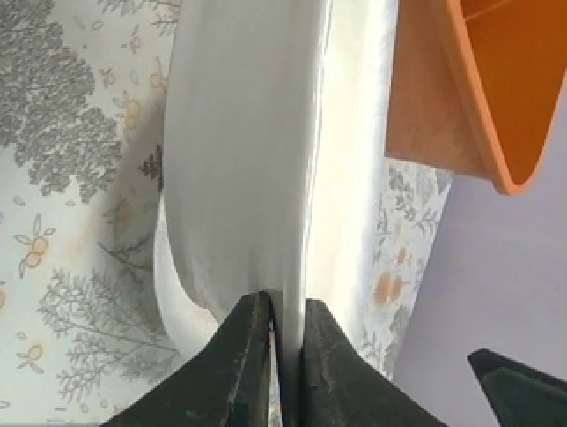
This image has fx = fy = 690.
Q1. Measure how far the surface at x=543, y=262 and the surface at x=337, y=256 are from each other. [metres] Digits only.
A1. 0.714

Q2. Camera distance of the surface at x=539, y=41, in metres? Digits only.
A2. 0.600

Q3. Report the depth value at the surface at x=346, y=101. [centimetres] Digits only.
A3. 22.0

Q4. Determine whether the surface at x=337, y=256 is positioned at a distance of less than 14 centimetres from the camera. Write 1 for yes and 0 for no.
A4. 0

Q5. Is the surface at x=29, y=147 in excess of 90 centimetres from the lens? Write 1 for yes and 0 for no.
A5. 0

